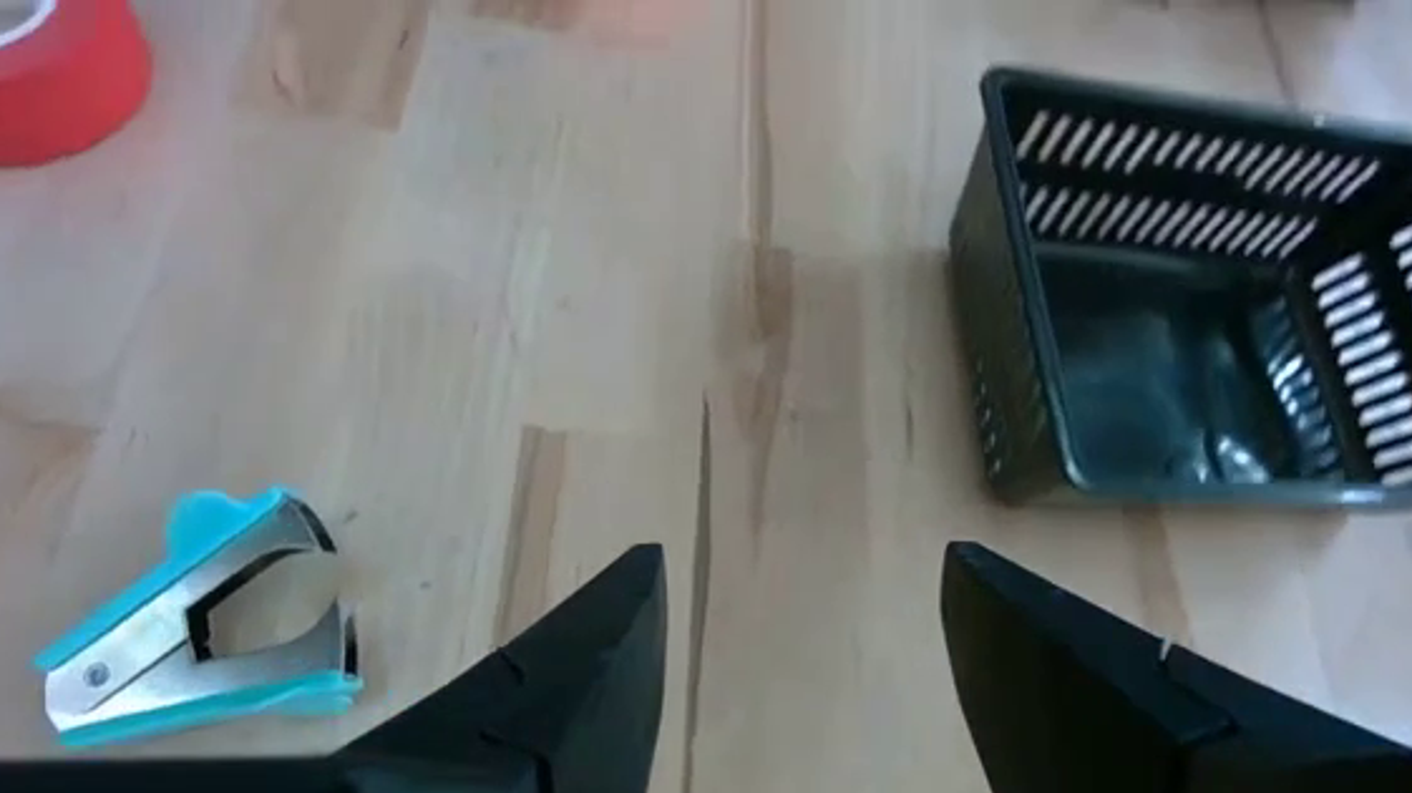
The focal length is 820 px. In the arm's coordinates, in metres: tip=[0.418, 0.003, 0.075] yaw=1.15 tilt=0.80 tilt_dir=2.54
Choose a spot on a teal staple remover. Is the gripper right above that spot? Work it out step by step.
Teal staple remover: at (200, 628)
Spot straight below the gripper: (724, 684)
Error right in the image ≈ -0.105 m
Error up in the image ≈ 0.005 m
Image right, in the arm's axes = (cos(yaw), sin(yaw)) = (cos(1.15), sin(1.15)) = (0.408, 0.913)
Image up, in the arm's axes = (-sin(yaw), cos(yaw)) = (-0.913, 0.408)
Move = error right × image right + error up × image up = -0.105 × (0.408, 0.913) + 0.005 × (-0.913, 0.408) = (-0.047, -0.094) m
Target = tip + move = (0.418, 0.003) + (-0.047, -0.094) = (0.371, -0.091) m
Length of the move = √((-0.047)² + (-0.094)²) = 0.105 m
Lined up (within 0.02 m)? 0.105 ≥ 0.02, so no
